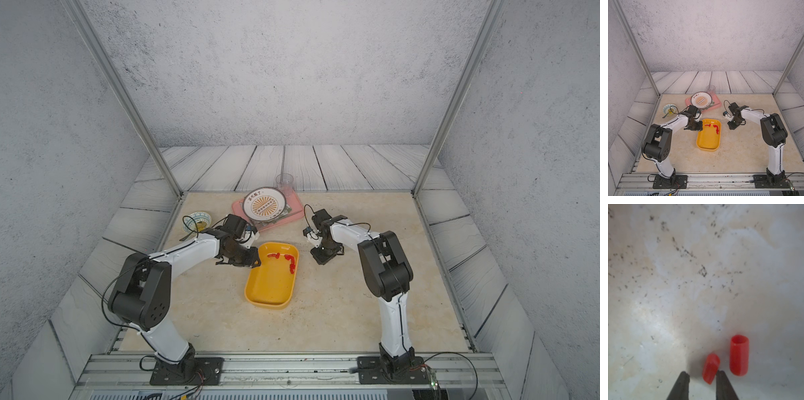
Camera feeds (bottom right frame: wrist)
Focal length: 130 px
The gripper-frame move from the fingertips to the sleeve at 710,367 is 5 millimeters to the right, 6 millimeters up and 1 millimeter back.
